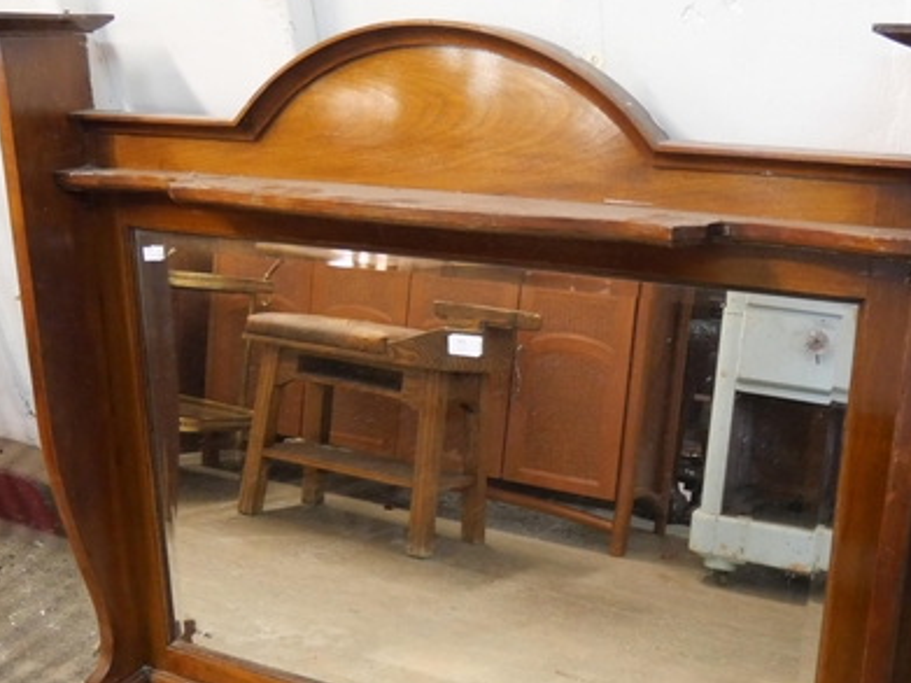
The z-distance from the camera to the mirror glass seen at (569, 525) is 2.07 m.
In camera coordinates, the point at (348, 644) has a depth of 2.23 m.
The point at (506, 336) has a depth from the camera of 2.01 m.
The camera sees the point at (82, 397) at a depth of 2.17 m.
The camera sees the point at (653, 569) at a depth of 2.02 m.
